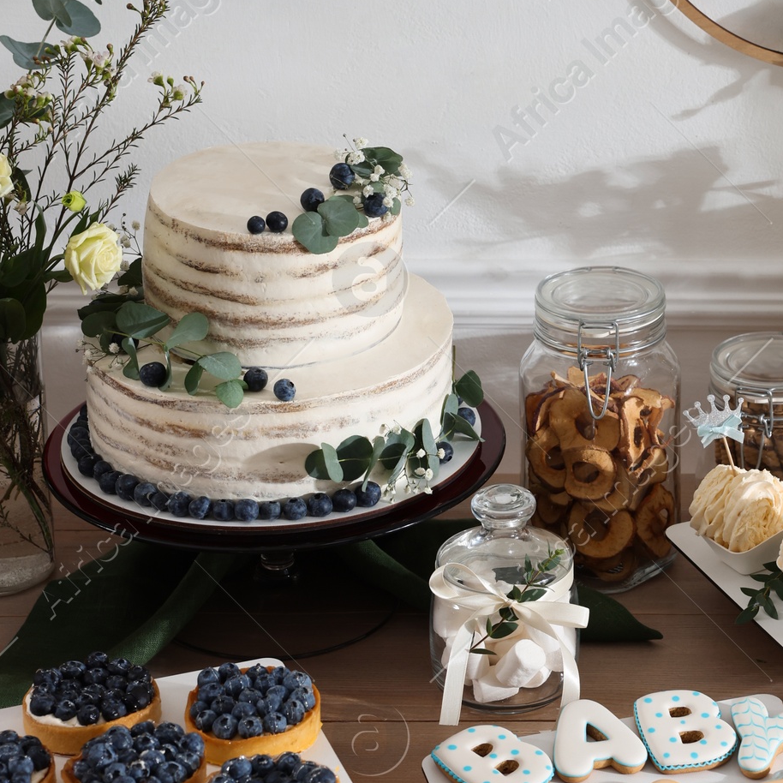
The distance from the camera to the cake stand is 5.3 ft.
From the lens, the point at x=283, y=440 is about 4.9 ft away.
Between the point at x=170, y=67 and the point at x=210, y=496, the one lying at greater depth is the point at x=170, y=67.
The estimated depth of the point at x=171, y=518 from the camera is 4.9 ft.
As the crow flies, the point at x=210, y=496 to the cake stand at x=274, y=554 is 0.4 ft.
